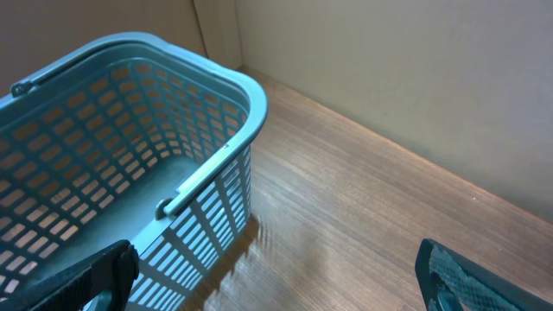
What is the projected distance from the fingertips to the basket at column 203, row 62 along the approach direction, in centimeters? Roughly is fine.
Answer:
Approx. 29cm.
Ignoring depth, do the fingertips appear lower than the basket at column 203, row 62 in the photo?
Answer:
Yes.
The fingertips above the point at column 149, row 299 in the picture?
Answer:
Yes.
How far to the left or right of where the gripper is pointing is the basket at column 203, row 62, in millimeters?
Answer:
About 92mm left, I think.
